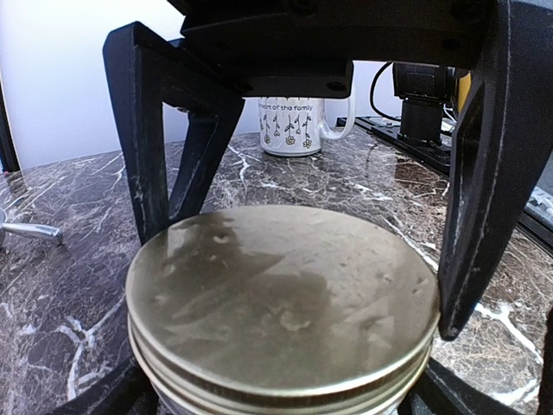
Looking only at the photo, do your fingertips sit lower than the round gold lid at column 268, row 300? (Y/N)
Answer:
Y
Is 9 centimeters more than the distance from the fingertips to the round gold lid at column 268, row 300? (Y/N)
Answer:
Y
